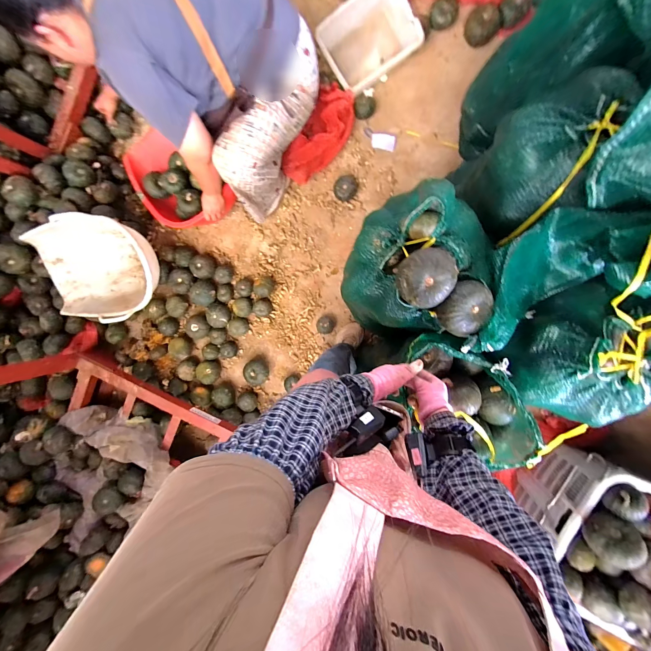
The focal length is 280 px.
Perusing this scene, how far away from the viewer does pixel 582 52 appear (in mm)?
628

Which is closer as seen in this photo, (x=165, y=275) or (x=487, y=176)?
(x=487, y=176)

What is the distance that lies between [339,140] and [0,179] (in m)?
1.205

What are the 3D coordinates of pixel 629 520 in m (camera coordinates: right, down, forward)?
(0.838, 0.540, 0.766)

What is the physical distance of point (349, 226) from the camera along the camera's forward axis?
3.809 ft

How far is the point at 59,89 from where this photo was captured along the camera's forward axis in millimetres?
1022

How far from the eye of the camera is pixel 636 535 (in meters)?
0.727

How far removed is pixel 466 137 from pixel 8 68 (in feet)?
5.269

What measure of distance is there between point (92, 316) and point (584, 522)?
1.872m

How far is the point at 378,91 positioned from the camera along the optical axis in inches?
41.11

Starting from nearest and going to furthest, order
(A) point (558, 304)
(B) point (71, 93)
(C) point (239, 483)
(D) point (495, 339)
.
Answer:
(C) point (239, 483) < (D) point (495, 339) < (A) point (558, 304) < (B) point (71, 93)

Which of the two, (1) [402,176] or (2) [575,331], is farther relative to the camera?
(1) [402,176]

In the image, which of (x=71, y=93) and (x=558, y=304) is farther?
(x=71, y=93)

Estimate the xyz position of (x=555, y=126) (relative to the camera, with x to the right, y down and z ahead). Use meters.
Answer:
(0.437, -0.378, 0.527)

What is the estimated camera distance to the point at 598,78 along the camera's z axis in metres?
0.513

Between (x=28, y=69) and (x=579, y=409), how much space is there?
1964 mm

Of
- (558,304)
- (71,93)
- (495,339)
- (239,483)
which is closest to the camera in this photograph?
(239,483)

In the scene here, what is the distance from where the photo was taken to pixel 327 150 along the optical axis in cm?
106.4

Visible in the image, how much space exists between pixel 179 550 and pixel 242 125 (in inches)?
35.95

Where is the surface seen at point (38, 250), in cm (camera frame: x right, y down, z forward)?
(-104.1, -27.3, 100.6)

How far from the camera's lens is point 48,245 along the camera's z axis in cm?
102.2

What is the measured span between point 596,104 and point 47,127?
1.646 meters

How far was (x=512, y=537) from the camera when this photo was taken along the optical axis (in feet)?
1.026
